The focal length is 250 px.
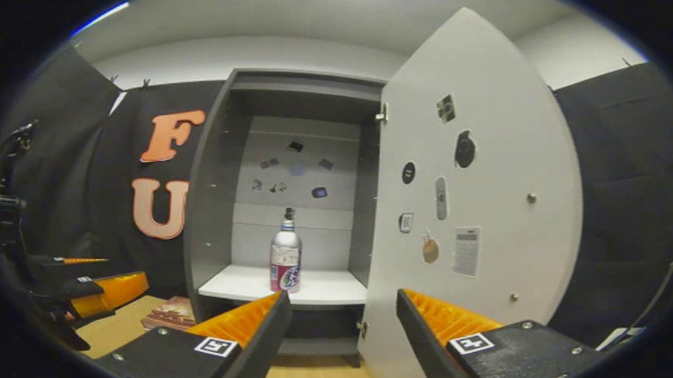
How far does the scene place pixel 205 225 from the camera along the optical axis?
486mm

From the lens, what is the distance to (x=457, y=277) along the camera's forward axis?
20.9cm

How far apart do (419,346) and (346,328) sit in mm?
753

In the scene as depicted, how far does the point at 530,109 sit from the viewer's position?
0.140 metres

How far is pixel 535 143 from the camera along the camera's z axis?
0.448 ft

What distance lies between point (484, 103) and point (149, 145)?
127.7 cm

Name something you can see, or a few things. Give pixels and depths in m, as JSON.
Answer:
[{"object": "white shelf", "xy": [247, 286], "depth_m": 0.523}, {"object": "grey cabinet", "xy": [209, 209], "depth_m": 0.510}]

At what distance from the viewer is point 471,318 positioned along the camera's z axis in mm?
88

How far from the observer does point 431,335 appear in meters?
0.079

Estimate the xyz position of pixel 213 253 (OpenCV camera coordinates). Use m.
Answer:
(-0.320, 0.186, 0.549)

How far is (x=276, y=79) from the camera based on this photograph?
1.843ft

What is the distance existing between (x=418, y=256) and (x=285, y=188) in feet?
1.837

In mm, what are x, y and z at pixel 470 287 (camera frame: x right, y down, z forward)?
(128, 105, 186)

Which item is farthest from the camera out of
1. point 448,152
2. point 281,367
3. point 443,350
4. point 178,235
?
point 178,235

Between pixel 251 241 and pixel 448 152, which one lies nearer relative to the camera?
pixel 448 152

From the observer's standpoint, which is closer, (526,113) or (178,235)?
(526,113)

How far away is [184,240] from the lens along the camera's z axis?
0.402 metres

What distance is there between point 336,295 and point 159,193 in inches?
36.04
